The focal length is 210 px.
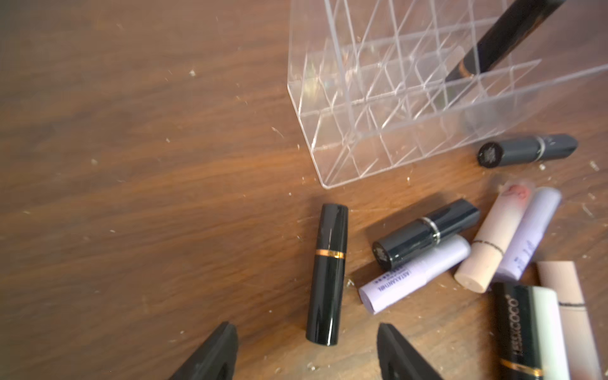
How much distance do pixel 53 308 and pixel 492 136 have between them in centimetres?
34.8

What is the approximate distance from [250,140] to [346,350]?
0.15 m

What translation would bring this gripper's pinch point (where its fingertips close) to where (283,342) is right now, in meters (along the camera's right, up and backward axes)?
(-0.013, -0.030, -0.040)

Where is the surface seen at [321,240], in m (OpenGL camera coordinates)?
(0.011, -0.021, -0.139)

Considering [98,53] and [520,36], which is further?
[98,53]

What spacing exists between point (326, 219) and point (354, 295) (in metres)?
0.05

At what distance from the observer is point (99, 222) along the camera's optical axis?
0.14 m

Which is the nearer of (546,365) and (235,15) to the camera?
(546,365)

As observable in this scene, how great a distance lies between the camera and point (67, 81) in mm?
159

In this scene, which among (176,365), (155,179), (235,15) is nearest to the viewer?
(176,365)

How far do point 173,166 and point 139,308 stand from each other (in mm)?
88

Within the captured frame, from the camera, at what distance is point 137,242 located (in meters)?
0.14

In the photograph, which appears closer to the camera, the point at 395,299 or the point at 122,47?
the point at 395,299

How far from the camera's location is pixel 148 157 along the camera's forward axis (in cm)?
15.3

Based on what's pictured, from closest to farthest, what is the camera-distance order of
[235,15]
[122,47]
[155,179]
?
[155,179] < [122,47] < [235,15]

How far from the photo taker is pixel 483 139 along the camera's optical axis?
0.19 m

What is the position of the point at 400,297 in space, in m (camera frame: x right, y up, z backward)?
(0.062, -0.055, -0.138)

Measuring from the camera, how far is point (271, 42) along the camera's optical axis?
19.1 centimetres

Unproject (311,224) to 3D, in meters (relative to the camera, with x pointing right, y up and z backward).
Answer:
(0.005, -0.013, -0.156)

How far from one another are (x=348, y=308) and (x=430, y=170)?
124 mm

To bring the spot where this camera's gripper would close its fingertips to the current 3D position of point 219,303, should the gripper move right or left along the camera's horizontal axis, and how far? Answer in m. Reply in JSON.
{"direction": "left", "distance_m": 0.054}

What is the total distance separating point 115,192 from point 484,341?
0.907 ft

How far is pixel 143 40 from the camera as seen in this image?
0.17 metres

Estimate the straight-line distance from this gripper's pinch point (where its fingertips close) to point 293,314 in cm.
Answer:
4.8

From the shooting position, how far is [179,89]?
0.554ft

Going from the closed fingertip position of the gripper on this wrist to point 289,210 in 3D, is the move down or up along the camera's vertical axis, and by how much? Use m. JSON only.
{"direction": "up", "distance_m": 0.047}

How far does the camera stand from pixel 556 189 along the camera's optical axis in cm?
19.1
